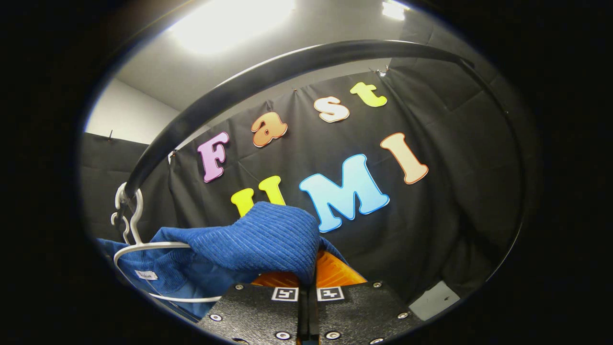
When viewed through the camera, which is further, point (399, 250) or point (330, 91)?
point (330, 91)

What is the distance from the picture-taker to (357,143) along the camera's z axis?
30.78 inches

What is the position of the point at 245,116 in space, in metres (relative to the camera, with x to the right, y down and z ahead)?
(-0.436, -0.482, 0.964)

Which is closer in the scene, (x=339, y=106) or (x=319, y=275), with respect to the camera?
(x=319, y=275)

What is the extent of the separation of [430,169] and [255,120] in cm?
116.2

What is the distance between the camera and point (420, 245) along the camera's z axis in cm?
58.9

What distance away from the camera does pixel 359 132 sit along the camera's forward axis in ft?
2.607

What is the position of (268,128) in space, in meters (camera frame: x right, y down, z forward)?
(-0.243, -0.344, 0.909)

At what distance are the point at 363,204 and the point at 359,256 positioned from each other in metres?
0.295

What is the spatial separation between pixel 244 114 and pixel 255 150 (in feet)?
1.193

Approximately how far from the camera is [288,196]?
78.7 cm

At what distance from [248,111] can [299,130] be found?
0.453 m

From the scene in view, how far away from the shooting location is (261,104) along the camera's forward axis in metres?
0.973

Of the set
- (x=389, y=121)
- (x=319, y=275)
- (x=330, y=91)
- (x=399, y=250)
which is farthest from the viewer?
(x=330, y=91)

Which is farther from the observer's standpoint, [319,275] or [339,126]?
[339,126]

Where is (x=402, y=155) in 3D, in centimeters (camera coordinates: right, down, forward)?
(52.5, -12.9, 72.4)

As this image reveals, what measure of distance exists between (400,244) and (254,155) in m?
0.998

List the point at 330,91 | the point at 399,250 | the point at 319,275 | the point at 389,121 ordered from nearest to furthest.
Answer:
the point at 319,275
the point at 399,250
the point at 389,121
the point at 330,91

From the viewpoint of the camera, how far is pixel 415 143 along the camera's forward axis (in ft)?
2.383

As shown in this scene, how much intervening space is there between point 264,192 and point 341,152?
0.487 metres

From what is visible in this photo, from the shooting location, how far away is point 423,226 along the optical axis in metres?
0.617

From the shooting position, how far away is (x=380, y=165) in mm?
734

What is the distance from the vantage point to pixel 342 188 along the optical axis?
739 millimetres
